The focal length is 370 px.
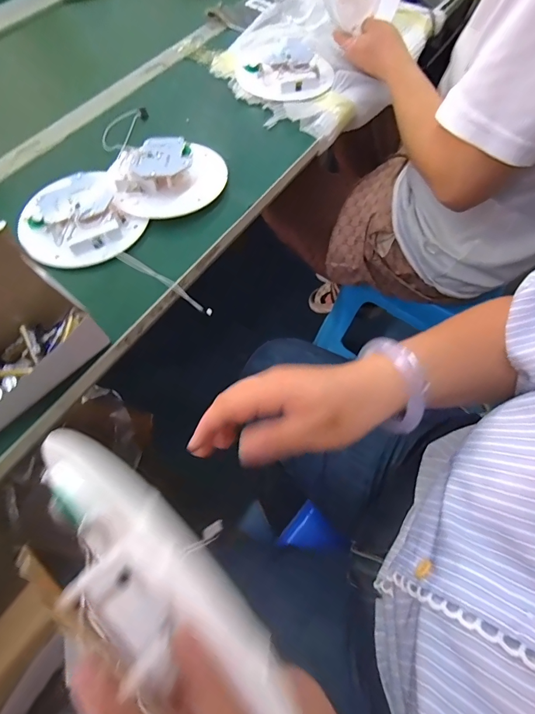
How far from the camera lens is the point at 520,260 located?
546 mm

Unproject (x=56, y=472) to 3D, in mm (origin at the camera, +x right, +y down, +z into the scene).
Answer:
(-84, 46, 149)

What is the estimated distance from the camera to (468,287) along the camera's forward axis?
2.050ft

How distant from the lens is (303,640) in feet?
1.259

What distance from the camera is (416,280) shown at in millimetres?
664

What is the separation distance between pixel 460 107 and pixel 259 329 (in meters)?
0.842

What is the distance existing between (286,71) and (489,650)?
67.1cm

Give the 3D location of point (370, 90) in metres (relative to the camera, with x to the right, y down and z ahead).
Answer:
(0.156, -0.405, 0.569)

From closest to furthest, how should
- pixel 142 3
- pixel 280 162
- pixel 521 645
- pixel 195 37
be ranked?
pixel 521 645, pixel 280 162, pixel 195 37, pixel 142 3

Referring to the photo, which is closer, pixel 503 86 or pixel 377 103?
pixel 503 86

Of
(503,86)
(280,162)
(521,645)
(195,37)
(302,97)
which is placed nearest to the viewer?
(521,645)

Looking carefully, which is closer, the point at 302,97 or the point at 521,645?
the point at 521,645

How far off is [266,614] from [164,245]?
430 millimetres

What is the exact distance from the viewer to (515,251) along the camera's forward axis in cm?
54.6

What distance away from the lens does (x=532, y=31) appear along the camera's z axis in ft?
1.039

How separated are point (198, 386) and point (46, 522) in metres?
0.505

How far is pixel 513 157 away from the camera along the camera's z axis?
1.229ft

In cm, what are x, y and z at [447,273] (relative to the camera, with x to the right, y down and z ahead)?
(29.4, -13.6, 61.3)

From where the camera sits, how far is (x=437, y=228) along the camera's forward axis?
0.598 meters

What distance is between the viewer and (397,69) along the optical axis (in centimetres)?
48.9

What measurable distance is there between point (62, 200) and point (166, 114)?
0.241m

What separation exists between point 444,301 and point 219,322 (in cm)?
65.0

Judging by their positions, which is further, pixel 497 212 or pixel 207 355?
pixel 207 355
